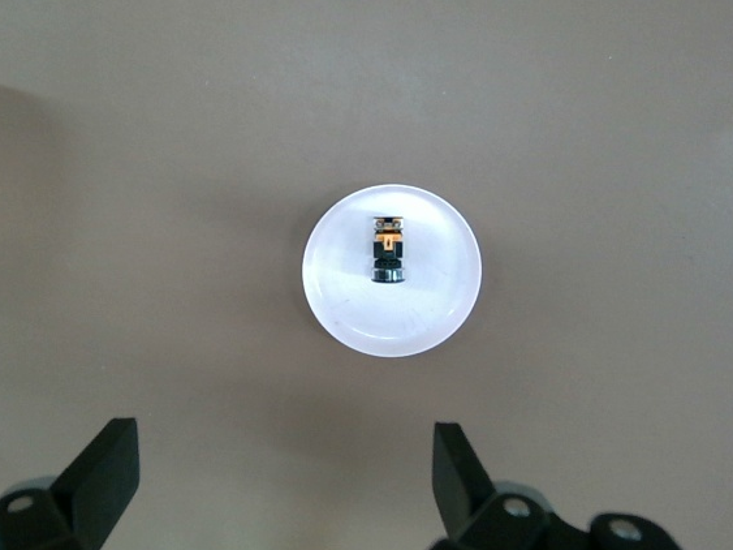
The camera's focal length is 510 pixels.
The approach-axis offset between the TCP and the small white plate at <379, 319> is 38.4 cm.
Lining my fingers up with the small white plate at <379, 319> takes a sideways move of 7.6 cm right.
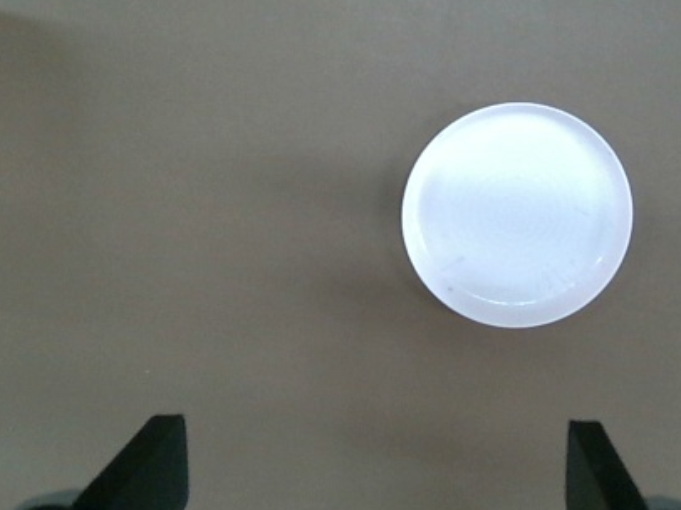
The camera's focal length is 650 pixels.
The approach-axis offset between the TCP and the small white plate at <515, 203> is 37.7 cm.
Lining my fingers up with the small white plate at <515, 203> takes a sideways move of 8.9 cm right.
